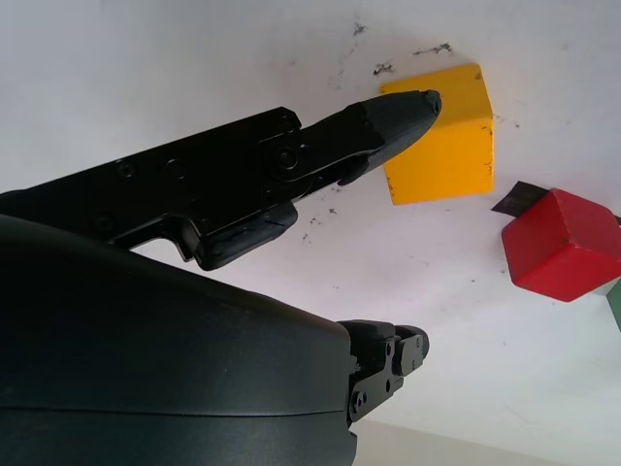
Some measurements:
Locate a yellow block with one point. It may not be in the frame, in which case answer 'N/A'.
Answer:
column 451, row 146
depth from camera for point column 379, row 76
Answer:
19.6 centimetres
